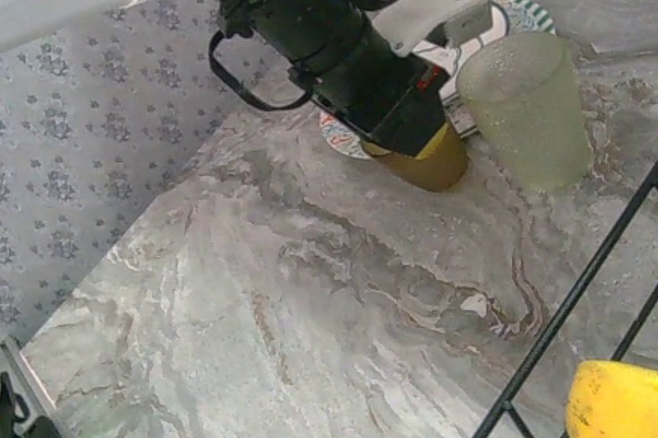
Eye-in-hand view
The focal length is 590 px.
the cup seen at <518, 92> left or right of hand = right
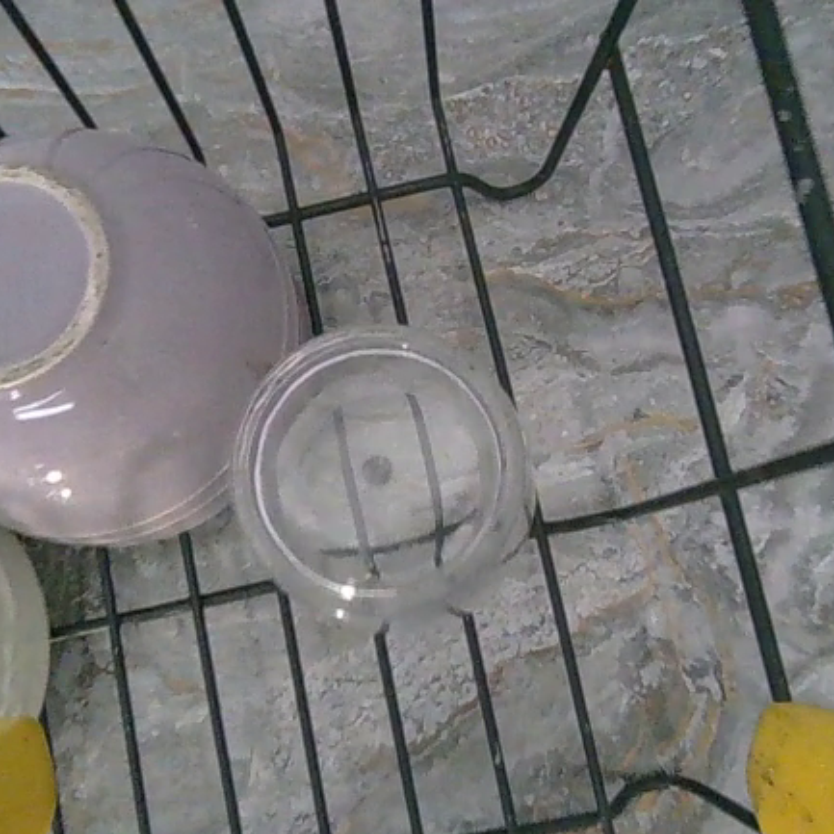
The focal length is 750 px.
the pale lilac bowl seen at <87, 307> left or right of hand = left
